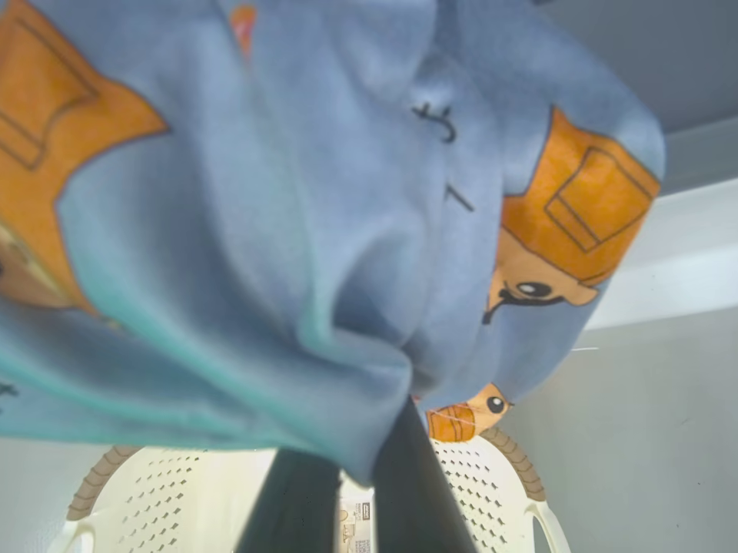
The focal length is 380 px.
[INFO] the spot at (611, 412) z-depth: 39.2 centimeters
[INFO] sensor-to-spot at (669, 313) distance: 43.2 centimeters
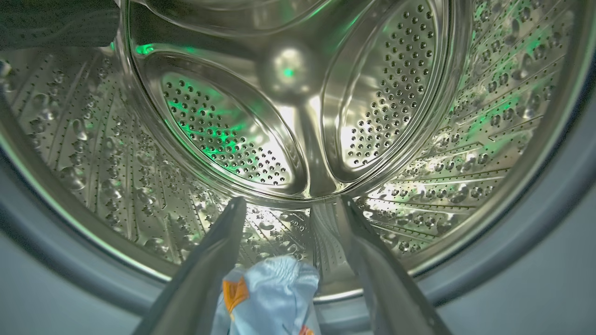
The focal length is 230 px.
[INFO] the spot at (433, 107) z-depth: 32.7 centimeters
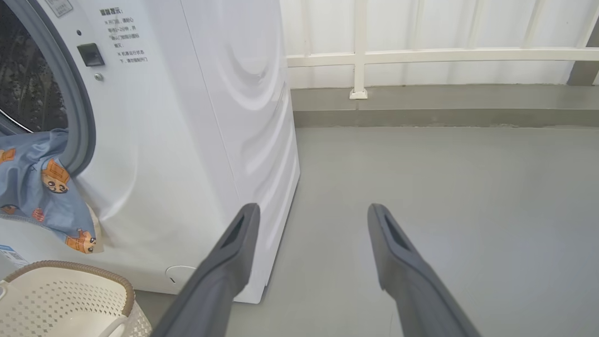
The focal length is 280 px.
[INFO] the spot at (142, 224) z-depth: 38.6 centimeters
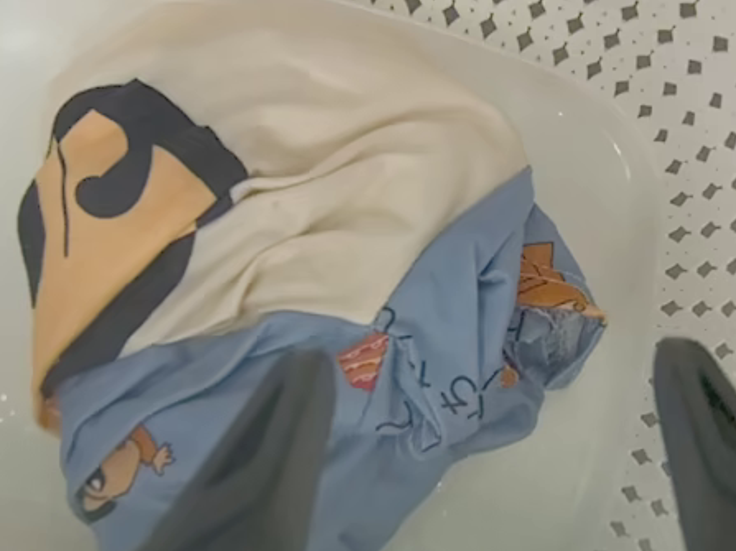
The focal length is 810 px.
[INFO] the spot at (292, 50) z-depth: 22.4 centimeters
